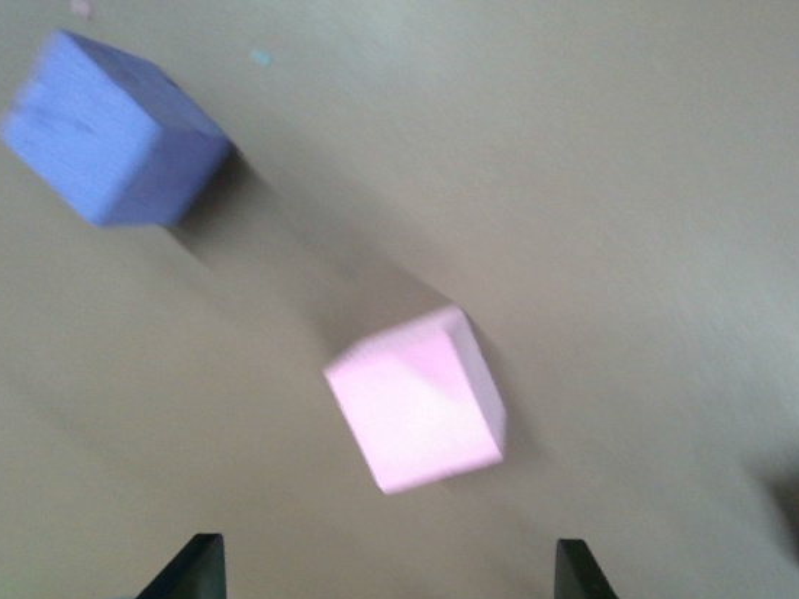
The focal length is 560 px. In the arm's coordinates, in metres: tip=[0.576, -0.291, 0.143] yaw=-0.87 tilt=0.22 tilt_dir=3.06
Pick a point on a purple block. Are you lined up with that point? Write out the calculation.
Purple block: at (100, 124)
Spot straight below the gripper: (433, 451)
Offset right in the image ≈ -0.137 m
Offset up in the image ≈ 0.139 m
Image right, in the arm's axes = (cos(yaw), sin(yaw)) = (cos(-0.87), sin(-0.87)) = (0.645, -0.764)
Image up, in the arm's axes = (-sin(yaw), cos(yaw)) = (0.764, 0.645)
Move = offset right * image right + offset up * image up = -0.137 * (0.645, -0.764) + 0.139 * (0.764, 0.645) = (0.018, 0.194) m
New position = tip + move = (0.576, -0.291) + (0.018, 0.194) = (0.594, -0.097) m
Distance to move = sqrt(0.018^2 + 0.194^2) = 0.195 m
Lined up (within 0.02 m)? 0.195 >= 0.02, so no
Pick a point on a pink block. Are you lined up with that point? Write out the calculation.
Pink block: at (414, 387)
Spot straight below the gripper: (433, 451)
Offset right in the image ≈ -0.009 m
Offset up in the image ≈ 0.028 m
Image right, in the arm's axes = (cos(yaw), sin(yaw)) = (cos(-0.87), sin(-0.87)) = (0.645, -0.764)
Image up, in the arm's axes = (-sin(yaw), cos(yaw)) = (0.764, 0.645)
Move = offset right * image right + offset up * image up = -0.009 * (0.645, -0.764) + 0.028 * (0.764, 0.645) = (0.016, 0.025) m
New position = tip + move = (0.576, -0.291) + (0.016, 0.025) = (0.592, -0.266) m
Distance to move = sqrt(0.016^2 + 0.025^2) = 0.030 m
Lined up (within 0.02 m)? 0.030 >= 0.02, so no
